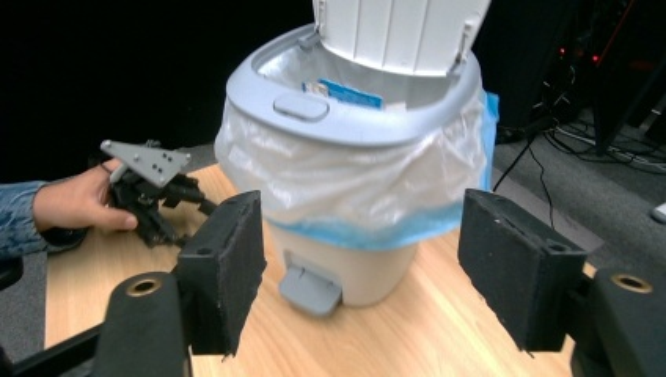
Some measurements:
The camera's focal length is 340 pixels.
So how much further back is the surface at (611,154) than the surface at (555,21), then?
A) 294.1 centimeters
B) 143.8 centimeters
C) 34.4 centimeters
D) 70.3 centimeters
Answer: C) 34.4 centimeters
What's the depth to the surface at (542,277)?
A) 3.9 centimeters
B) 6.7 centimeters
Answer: B) 6.7 centimeters
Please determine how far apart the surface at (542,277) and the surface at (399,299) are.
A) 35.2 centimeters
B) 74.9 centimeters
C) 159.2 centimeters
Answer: A) 35.2 centimeters
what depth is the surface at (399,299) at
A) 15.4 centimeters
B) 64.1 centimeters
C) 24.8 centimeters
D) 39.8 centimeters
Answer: D) 39.8 centimeters
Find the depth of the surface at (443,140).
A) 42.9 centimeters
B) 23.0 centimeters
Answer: B) 23.0 centimeters
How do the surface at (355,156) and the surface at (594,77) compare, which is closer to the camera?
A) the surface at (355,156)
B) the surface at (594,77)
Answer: A) the surface at (355,156)
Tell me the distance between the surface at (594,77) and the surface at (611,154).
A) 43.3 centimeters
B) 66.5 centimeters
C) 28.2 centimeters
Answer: A) 43.3 centimeters
